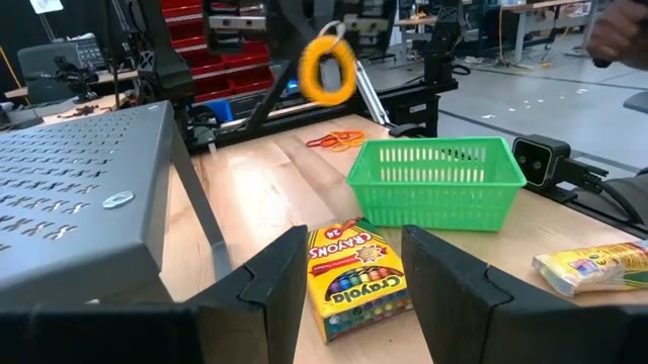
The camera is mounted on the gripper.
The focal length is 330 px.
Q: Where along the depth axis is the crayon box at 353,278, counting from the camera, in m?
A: I'd say 0.239 meters.
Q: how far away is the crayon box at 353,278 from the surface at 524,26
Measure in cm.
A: My estimate is 539.2 centimeters.
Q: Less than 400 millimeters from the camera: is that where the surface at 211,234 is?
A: Yep.
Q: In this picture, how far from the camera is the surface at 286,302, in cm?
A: Close to 7.5 centimeters.
